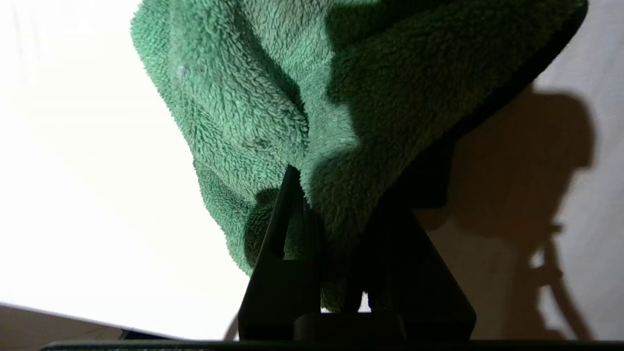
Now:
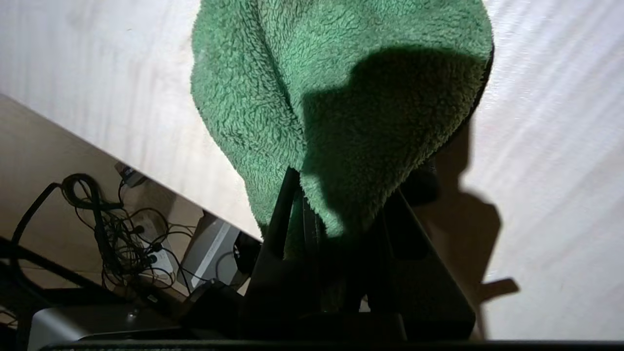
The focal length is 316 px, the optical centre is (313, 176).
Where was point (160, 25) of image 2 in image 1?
out of view
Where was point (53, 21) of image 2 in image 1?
out of view
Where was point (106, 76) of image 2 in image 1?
out of view
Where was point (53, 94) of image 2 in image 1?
out of view
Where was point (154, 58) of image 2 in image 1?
out of view
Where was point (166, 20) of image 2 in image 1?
out of view
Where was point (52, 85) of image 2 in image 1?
out of view
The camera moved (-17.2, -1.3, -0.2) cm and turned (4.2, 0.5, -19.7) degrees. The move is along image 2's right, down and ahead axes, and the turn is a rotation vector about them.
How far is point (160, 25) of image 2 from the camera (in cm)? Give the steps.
Same point in image 1: out of view, so can't triangulate
Estimated depth ≈ 19.8 cm
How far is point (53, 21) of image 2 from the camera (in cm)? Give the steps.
Same point in image 1: out of view, so can't triangulate
Estimated depth ≈ 21.9 cm
